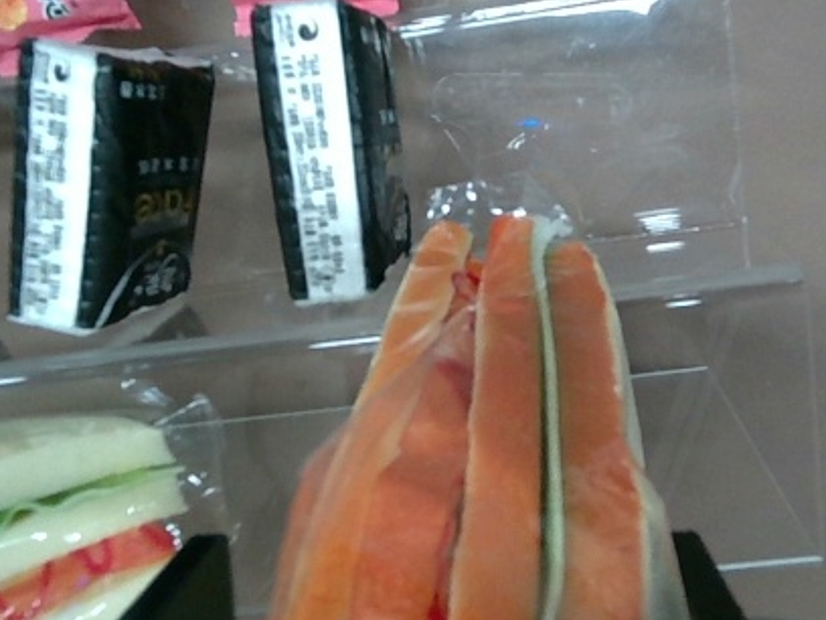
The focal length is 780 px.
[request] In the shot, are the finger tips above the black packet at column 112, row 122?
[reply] No
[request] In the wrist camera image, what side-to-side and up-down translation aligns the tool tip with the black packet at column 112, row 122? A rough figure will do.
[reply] Left 0.09 m; up 0.09 m
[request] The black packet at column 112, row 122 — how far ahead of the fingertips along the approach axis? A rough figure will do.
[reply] Roughly 0.05 m
